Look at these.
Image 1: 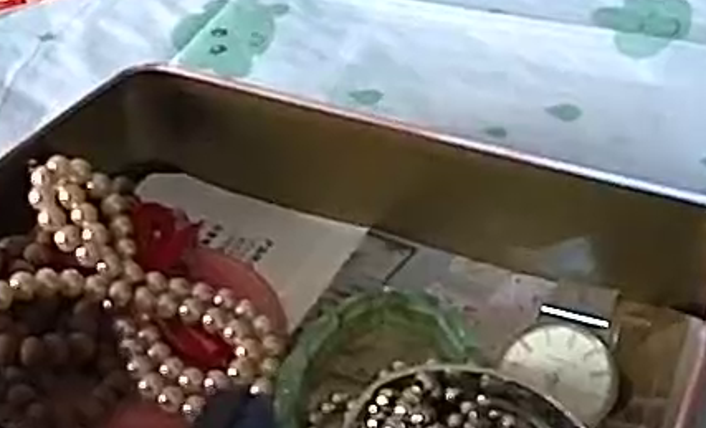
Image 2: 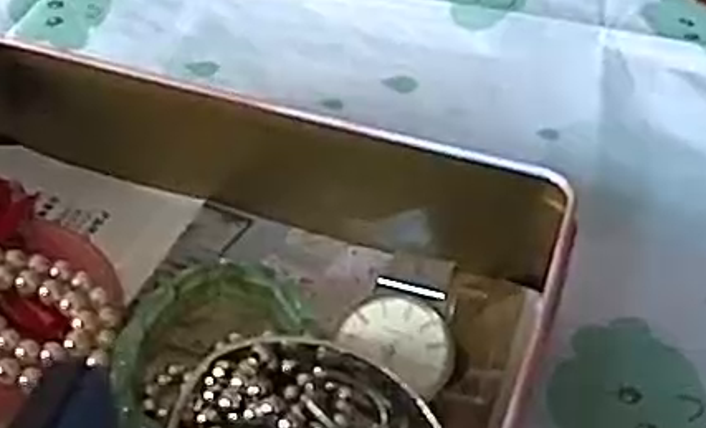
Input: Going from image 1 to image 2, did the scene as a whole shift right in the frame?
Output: no
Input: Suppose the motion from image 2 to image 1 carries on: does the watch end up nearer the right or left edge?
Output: right
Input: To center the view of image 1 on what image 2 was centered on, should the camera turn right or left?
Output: right
